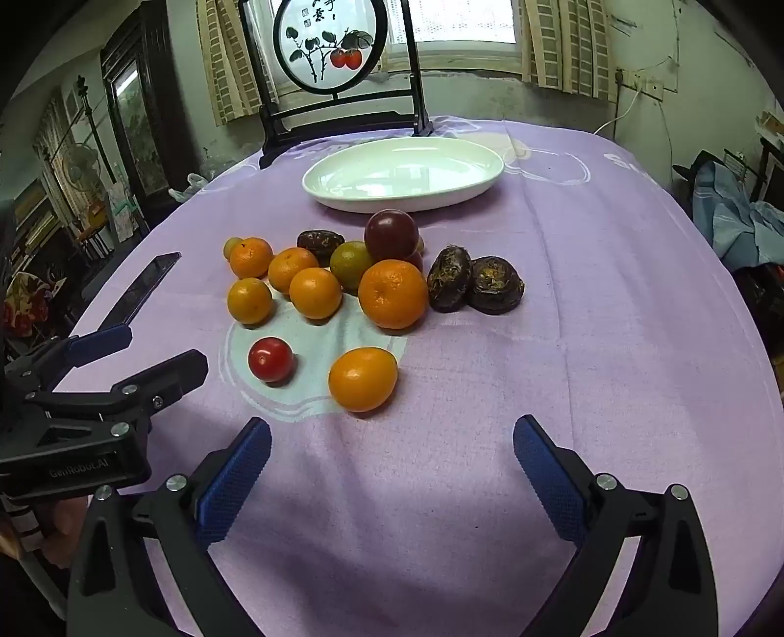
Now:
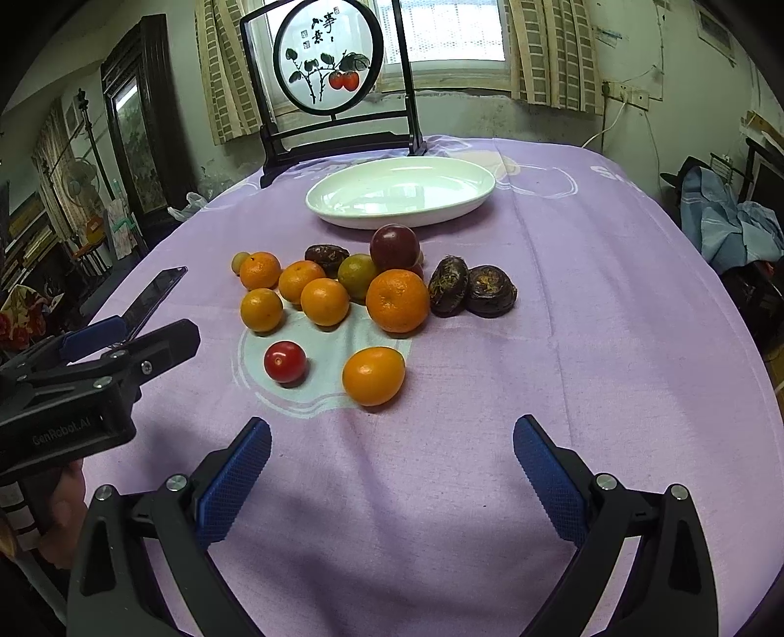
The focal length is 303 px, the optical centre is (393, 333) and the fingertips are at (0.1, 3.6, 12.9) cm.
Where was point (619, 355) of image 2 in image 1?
[634, 363]
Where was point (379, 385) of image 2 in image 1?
[368, 391]
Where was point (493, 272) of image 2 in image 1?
[499, 264]
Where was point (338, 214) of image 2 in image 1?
[336, 197]
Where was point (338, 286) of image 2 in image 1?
[330, 276]
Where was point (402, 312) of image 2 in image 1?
[396, 307]
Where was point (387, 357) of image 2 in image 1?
[378, 360]
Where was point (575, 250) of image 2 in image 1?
[588, 243]
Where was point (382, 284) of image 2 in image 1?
[376, 276]
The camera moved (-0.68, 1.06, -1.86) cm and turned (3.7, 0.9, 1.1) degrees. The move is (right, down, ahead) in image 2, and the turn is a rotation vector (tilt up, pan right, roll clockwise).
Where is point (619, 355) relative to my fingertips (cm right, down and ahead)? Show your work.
In image 1: (634, 363)
Lens distortion: large, but it has little effect on this depth
Without the rotation = (634, 363) rotated by (-3.7, -0.9, -1.1) degrees = (629, 378)
Disparity in y = 378 - 355 = 23 px
Pixels from centre = 378 - 333 = 45 px
Depth = (focal length * move down - pixels from centre * move ahead) / disparity = (303 * 1.06 - 45 * (-1.86)) / 23 = (321.18 - (-83.7)) / 23 = 404.88 / 23 = 17.6 cm
Right of the camera ~ 16.5 cm
Down from the camera ~ 1.6 cm
Offset = (right, down, depth) - fingertips = (16.5, 1.6, 17.6) - (0.1, 3.6, 12.9) = (16.4, -2.0, 4.7) cm
Between the fingers? no
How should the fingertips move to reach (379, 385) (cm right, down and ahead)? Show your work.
In image 1: (368, 391)
Lens distortion: small
Without the rotation = (368, 391) rotated by (-3.7, -0.9, -1.1) degrees = (364, 412)
Disparity in y = 412 - 385 = 27 px
Pixels from centre = 412 - 333 = 79 px
Depth = (focal length * move down - pixels from centre * move ahead) / disparity = (303 * 1.06 - 79 * (-1.86)) / 27 = (321.18 - (-146.94)) / 27 = 468.12 / 27 = 17.3 cm
Right of the camera = (x - centre x) * depth / focal length = (379 - 393) * 17.3 / 303 = -0.8 cm
Down from the camera = (y - centre y) * depth / focal length = (385 - 333) * 17.3 / 303 = 3.0 cm
Offset = (right, down, depth) - fingertips = (-0.8, 3.0, 17.3) - (0.1, 3.6, 12.9) = (-0.9, -0.6, 4.4) cm
Between the fingers? no
